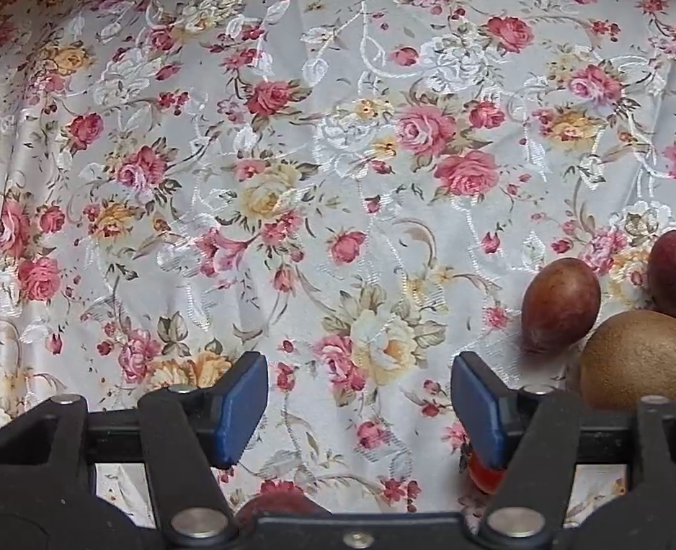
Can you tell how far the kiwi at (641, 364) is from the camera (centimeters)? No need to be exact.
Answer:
Somewhere near 18 centimeters.
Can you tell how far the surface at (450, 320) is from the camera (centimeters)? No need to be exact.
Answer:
Somewhere near 23 centimeters.
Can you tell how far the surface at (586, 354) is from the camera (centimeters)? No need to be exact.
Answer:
Somewhere near 20 centimeters.
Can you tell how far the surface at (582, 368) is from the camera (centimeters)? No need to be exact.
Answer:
Somewhere near 20 centimeters.
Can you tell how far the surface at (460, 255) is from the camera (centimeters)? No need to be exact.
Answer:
Somewhere near 24 centimeters.
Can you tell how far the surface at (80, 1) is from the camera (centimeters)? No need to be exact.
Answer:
Somewhere near 32 centimeters.
